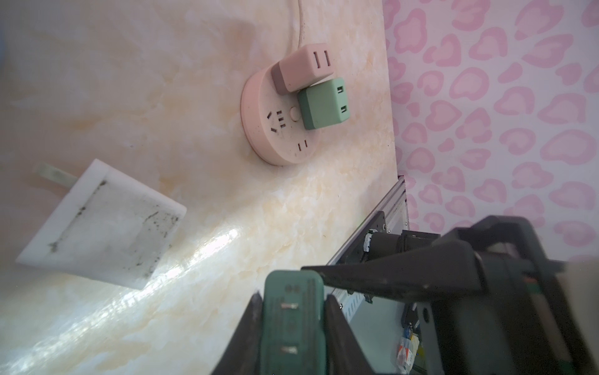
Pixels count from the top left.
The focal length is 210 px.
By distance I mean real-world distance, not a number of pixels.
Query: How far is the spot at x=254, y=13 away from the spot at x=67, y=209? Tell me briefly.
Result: Just about 0.227 metres.
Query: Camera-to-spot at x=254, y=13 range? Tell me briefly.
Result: 0.220 metres, roughly.
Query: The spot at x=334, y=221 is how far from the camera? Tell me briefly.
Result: Maybe 0.343 metres.
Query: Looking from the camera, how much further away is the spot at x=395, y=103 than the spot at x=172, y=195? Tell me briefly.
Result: Around 0.421 metres deeper.
